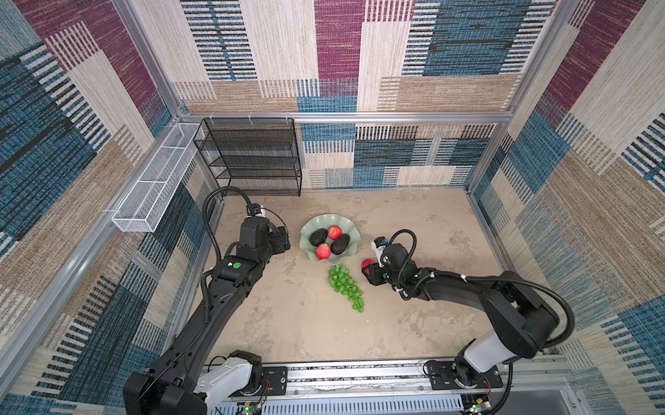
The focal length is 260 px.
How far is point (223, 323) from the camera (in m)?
0.49
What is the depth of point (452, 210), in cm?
116.3
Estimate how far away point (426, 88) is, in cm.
91.1
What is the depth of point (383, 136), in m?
1.07
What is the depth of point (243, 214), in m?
1.15
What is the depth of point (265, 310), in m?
0.88
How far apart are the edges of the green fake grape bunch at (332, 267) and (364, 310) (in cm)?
17.6
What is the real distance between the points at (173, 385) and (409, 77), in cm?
98.9
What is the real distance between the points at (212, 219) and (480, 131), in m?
1.20
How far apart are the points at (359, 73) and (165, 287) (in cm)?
95.4
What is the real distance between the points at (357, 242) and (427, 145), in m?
0.52
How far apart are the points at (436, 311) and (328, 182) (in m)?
0.70
